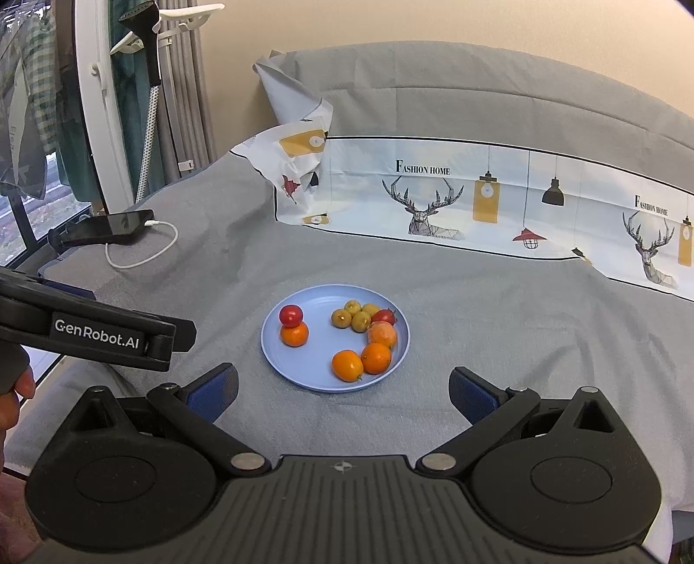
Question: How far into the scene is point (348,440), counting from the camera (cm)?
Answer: Somewhere near 31.7 centimetres.

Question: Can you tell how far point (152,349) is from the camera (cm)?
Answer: Roughly 11.9 centimetres from the viewpoint.

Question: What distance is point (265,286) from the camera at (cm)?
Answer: Maybe 53.7 centimetres.

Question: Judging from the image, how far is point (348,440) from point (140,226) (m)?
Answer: 0.381 metres

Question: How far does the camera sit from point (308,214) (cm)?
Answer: 74.2 centimetres, roughly.

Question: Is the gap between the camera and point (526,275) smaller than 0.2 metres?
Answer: Nope.

